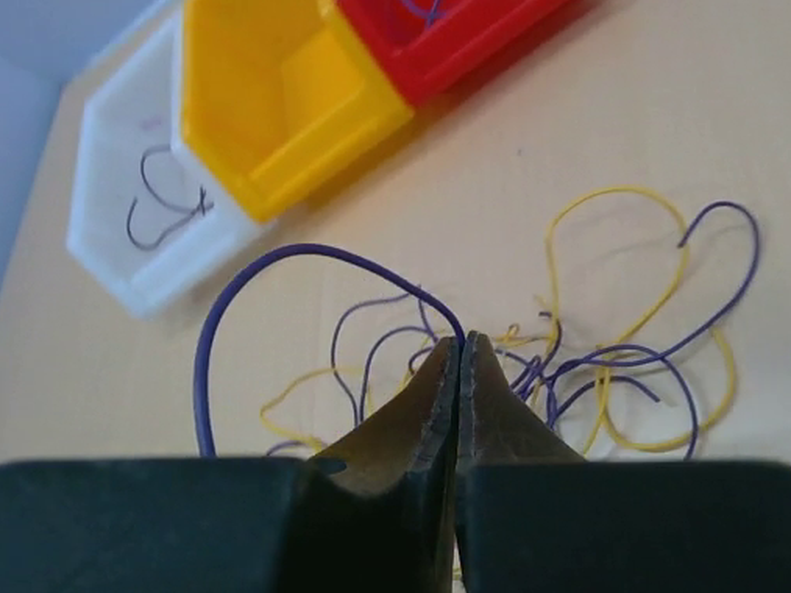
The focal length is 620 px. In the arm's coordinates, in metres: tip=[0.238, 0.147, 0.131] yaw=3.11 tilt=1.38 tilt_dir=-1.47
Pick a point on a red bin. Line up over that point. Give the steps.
Red bin: at (423, 56)
Going straight down, the gripper lands at: (637, 432)
Gap right in the image ≈ -0.073 m
Gap up in the image ≈ 0.191 m
Image right, in the arm's axes = (cos(yaw), sin(yaw)) = (cos(3.11), sin(3.11)) = (-1.000, 0.032)
Image up, in the arm's axes = (-sin(yaw), cos(yaw)) = (-0.032, -1.000)
Move = gap right × image right + gap up × image up = -0.073 × (-1.000, 0.032) + 0.191 × (-0.032, -1.000) = (0.067, -0.193) m
New position = tip + move = (0.238, 0.147) + (0.067, -0.193) = (0.305, -0.046) m
Distance to move = √(0.067² + (-0.193)²) = 0.204 m
Already lined up (within 0.02 m)? 0.204 ≥ 0.02, so no
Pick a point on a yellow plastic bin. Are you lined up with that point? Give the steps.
Yellow plastic bin: at (287, 97)
Going straight down, the gripper lands at: (637, 432)
Gap right in the image ≈ -0.224 m
Gap up in the image ≈ 0.263 m
Image right, in the arm's axes = (cos(yaw), sin(yaw)) = (cos(3.11), sin(3.11)) = (-1.000, 0.032)
Image up, in the arm's axes = (-sin(yaw), cos(yaw)) = (-0.032, -1.000)
Move = gap right × image right + gap up × image up = -0.224 × (-1.000, 0.032) + 0.263 × (-0.032, -1.000) = (0.216, -0.270) m
New position = tip + move = (0.238, 0.147) + (0.216, -0.270) = (0.454, -0.123) m
Distance to move = √(0.216² + (-0.270)²) = 0.346 m
Lined up (within 0.02 m)? 0.346 ≥ 0.02, so no
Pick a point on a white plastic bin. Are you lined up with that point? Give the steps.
White plastic bin: at (187, 244)
Going straight down, the gripper lands at: (637, 432)
Gap right in the image ≈ -0.255 m
Gap up in the image ≈ 0.138 m
Image right, in the arm's axes = (cos(yaw), sin(yaw)) = (cos(3.11), sin(3.11)) = (-1.000, 0.032)
Image up, in the arm's axes = (-sin(yaw), cos(yaw)) = (-0.032, -1.000)
Move = gap right × image right + gap up × image up = -0.255 × (-1.000, 0.032) + 0.138 × (-0.032, -1.000) = (0.251, -0.146) m
New position = tip + move = (0.238, 0.147) + (0.251, -0.146) = (0.489, 0.001) m
Distance to move = √(0.251² + (-0.146)²) = 0.290 m
Lined up (within 0.02 m)? 0.290 ≥ 0.02, so no
